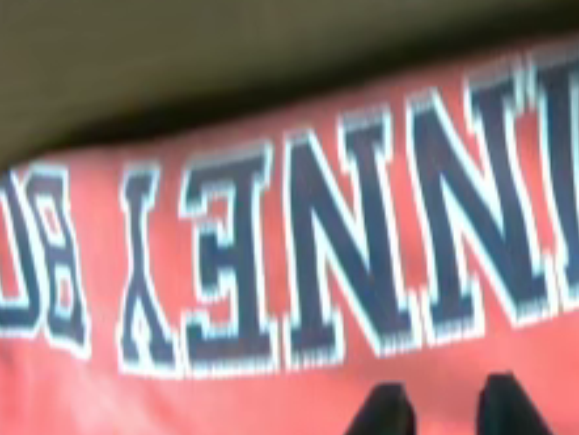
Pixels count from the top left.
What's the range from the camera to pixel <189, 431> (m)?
0.230 m
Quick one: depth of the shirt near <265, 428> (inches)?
8.5 in
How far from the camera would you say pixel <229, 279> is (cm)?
21.3 cm
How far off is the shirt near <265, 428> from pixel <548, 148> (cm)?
10.1 cm
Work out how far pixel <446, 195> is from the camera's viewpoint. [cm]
17.8 cm
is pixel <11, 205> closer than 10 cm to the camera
no
